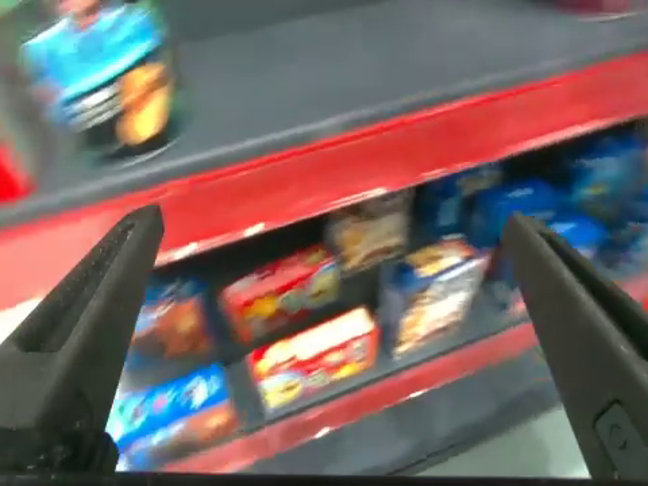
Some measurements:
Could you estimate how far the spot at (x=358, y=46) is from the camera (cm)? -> 30.7 cm
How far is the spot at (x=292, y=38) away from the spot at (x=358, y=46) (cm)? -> 5.0 cm
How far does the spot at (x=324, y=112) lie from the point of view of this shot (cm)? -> 25.6 cm
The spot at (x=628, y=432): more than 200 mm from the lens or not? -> No
